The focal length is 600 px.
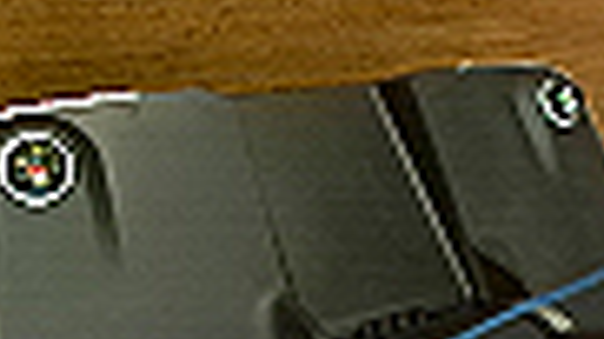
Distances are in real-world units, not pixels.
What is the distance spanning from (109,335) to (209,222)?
11.5cm

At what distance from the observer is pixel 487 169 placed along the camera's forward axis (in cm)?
60.6

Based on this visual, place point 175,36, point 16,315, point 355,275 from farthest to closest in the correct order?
1. point 175,36
2. point 355,275
3. point 16,315

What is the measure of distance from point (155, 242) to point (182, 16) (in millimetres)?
363

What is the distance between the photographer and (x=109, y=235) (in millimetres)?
447

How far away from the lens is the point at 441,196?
58.7cm

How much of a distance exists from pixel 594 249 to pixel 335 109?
0.987ft

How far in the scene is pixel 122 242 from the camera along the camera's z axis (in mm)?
447

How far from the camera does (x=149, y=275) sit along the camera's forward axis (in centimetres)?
44.5

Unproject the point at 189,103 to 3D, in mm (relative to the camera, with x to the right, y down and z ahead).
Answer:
(-97, -57, 519)

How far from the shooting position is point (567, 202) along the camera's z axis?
632mm

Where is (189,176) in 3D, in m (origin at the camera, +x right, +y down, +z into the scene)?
(-0.092, 0.006, 0.489)

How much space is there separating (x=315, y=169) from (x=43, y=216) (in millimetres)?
251

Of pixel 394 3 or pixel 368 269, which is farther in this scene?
pixel 394 3

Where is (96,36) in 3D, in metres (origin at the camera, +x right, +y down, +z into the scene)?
(-0.225, -0.144, 0.659)

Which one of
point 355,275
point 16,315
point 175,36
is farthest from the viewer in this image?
point 175,36

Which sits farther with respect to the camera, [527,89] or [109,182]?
[527,89]

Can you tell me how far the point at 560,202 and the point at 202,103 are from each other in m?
0.379

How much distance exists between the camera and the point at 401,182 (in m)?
0.607

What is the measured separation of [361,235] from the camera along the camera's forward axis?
559mm

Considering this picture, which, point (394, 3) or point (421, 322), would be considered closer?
point (421, 322)

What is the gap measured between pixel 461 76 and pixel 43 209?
0.433m

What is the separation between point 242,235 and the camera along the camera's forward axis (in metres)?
0.481
